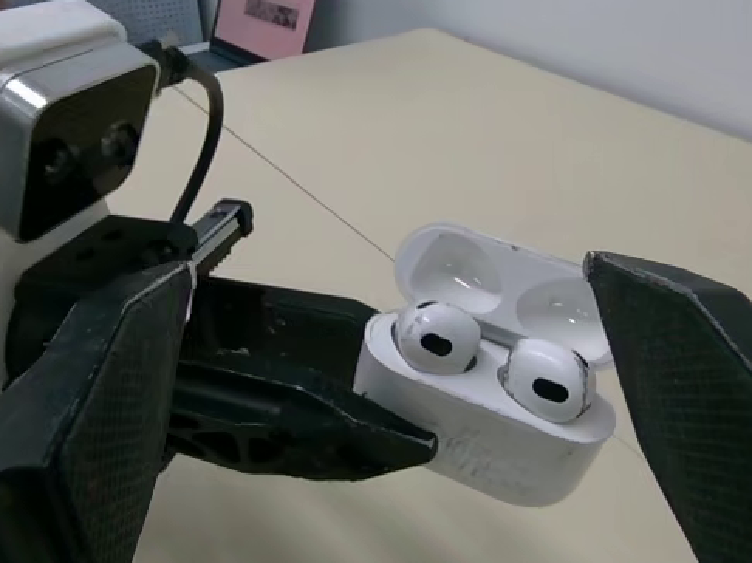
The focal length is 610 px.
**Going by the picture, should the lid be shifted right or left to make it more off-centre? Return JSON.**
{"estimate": "right"}

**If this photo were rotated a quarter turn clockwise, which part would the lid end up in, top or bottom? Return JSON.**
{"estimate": "bottom"}

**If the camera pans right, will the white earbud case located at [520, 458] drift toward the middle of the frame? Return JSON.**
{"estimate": "yes"}

